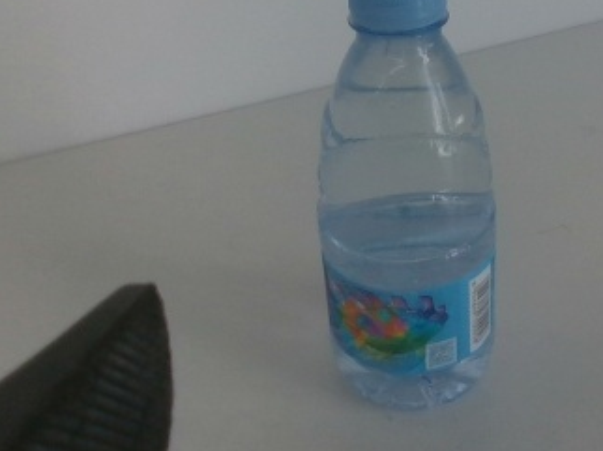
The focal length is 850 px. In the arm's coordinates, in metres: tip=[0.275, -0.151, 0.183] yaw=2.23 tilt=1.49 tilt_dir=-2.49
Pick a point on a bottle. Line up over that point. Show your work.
Bottle: at (407, 216)
Spot straight below the gripper: below the image
Error right in the image ~ -0.001 m
Error up in the image ~ 0.157 m
Image right, in the arm's axes = (cos(yaw), sin(yaw)) = (cos(2.23), sin(2.23)) = (-0.612, 0.790)
Image up, in the arm's axes = (-sin(yaw), cos(yaw)) = (-0.790, -0.612)
Move = error right * image right + error up * image up = -0.001 * (-0.612, 0.790) + 0.157 * (-0.790, -0.612) = (-0.123, -0.097) m
Goal = tip + move = (0.275, -0.151) + (-0.123, -0.097) = (0.152, -0.248) m
Distance to move = sqrt((-0.123)**2 + (-0.097)**2) = 0.157 m
Already lined up (within 0.02 m)? 0.157 >= 0.02, so no
